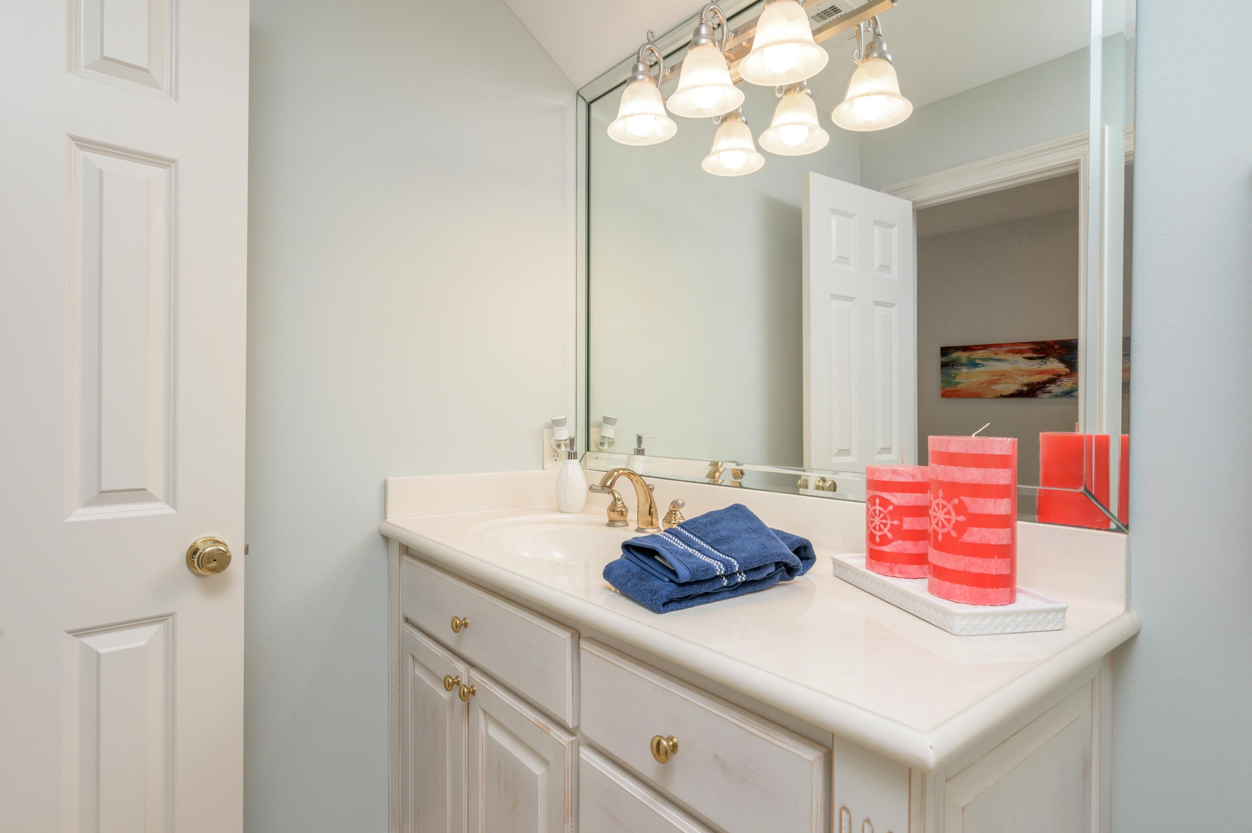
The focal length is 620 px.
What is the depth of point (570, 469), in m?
1.601
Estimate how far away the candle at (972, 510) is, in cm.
81.8
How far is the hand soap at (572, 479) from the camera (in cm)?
164.2
